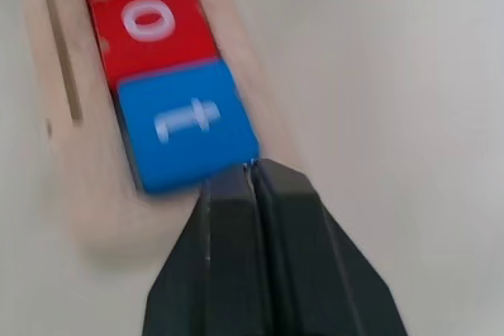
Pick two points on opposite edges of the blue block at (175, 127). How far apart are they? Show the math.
Actual span ≈ 2.9 cm
Edges: (130, 141), (243, 107)
Span in the image = √((243 − 130)² + (141 − 107)²) = 118 px
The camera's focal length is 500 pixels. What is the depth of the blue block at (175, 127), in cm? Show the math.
Depth = focal length × actual span / span in the image = 500 × 2.9 / 118 = 12.3 cm
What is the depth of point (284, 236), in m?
0.068
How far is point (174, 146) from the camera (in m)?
0.117
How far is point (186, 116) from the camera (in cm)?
12.1
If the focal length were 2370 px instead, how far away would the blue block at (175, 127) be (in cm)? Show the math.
Depth = focal length × actual span / span in the image = 2370 × 2.9 / 118 = 58.2 cm
